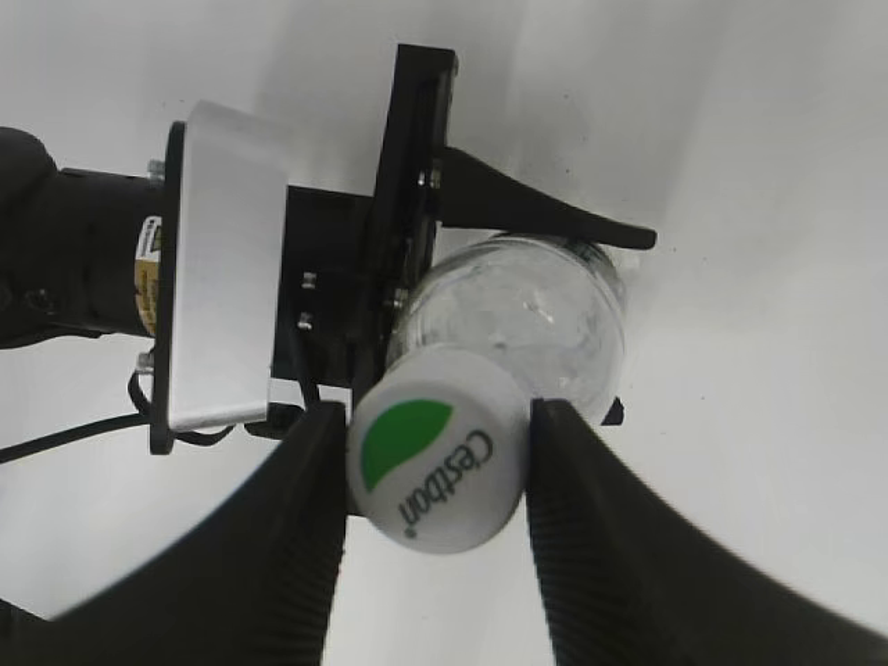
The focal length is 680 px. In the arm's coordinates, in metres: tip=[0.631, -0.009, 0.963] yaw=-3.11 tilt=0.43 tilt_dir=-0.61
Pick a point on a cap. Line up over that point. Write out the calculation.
Cap: pixel (437, 471)
Spot straight below the gripper: (441, 450)
Offset right in the image: about 0.002 m
Offset up in the image: about 0.000 m
Image right, in the arm's axes = (cos(yaw), sin(yaw)) = (cos(-3.11), sin(-3.11)) = (-1.000, -0.032)
Image up, in the arm's axes = (-sin(yaw), cos(yaw)) = (0.032, -1.000)
Move = offset right * image right + offset up * image up = 0.002 * (-1.000, -0.032) + 0.000 * (0.032, -1.000) = (-0.002, 0.000) m
New position = tip + move = (0.631, -0.009) + (-0.002, 0.000) = (0.629, -0.009) m
Distance to move = sqrt((-0.002)^2 + 0.000^2) = 0.002 m
Lined up to begin with (within 0.02 m)? 0.002 < 0.02, so yes
